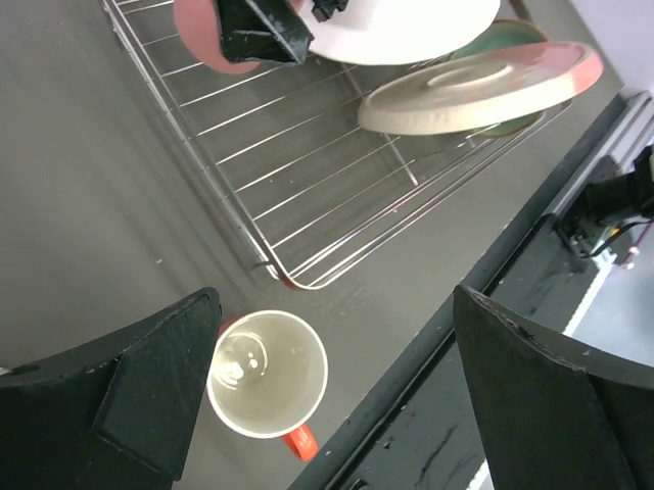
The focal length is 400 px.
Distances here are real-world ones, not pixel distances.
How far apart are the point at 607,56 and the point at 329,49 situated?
637 mm

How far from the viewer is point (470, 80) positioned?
0.338 m

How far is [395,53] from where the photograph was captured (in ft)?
1.095

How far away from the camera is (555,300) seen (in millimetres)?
524

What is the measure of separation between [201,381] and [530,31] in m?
0.441

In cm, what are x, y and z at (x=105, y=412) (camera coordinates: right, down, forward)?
(-4.4, 3.3, 7.7)

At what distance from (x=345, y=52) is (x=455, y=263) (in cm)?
26.6

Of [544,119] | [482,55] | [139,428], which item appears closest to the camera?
[139,428]

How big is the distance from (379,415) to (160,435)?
0.350 meters

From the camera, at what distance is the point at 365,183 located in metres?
0.442

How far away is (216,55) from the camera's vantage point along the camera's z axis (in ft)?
0.997

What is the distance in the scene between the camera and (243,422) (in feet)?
0.870

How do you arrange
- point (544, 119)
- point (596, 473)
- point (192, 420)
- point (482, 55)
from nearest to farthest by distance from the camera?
point (596, 473) → point (192, 420) → point (482, 55) → point (544, 119)

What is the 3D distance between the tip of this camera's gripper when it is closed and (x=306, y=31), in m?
0.173

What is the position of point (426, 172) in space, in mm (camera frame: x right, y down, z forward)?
(114, -89, 482)

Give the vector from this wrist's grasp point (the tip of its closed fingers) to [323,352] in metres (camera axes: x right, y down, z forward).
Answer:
(-0.007, 0.056, 0.132)

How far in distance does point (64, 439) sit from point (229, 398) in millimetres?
262

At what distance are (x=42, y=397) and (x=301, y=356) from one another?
25.1cm

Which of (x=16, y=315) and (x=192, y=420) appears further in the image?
(x=16, y=315)

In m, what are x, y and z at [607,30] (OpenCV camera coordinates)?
(0.483, -0.379, 0.693)

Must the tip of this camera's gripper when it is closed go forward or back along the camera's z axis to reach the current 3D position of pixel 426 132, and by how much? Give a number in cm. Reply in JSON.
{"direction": "forward", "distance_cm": 15.3}

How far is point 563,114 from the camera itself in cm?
61.5

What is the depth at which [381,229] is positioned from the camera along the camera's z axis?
0.442 m

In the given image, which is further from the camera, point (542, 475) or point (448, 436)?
point (448, 436)

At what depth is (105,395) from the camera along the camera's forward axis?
77 millimetres

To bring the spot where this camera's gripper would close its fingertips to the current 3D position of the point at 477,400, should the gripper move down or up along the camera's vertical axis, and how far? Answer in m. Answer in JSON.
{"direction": "down", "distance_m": 0.029}

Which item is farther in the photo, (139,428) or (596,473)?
(139,428)
